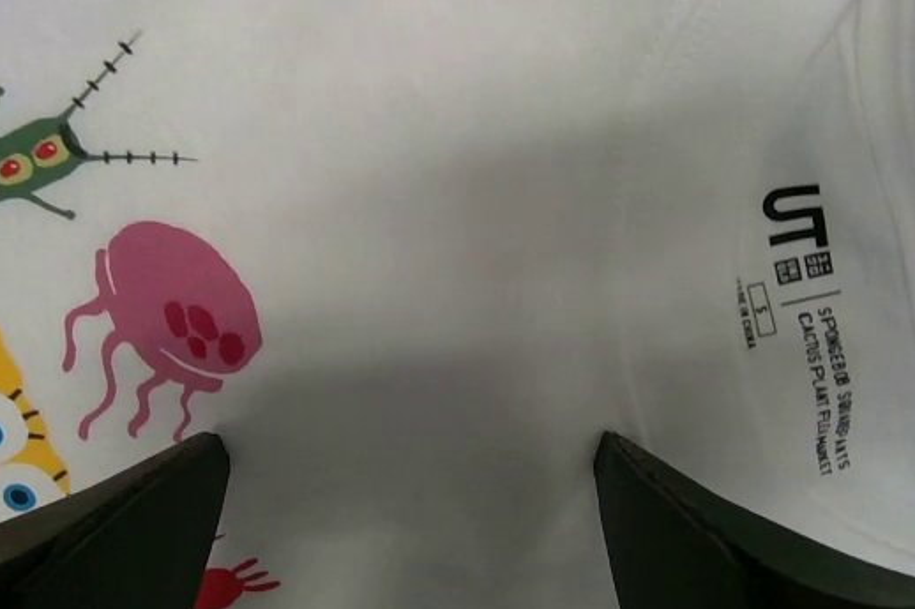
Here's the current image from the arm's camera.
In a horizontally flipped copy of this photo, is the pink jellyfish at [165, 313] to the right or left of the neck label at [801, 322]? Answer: right
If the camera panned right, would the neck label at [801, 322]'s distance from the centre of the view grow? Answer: no
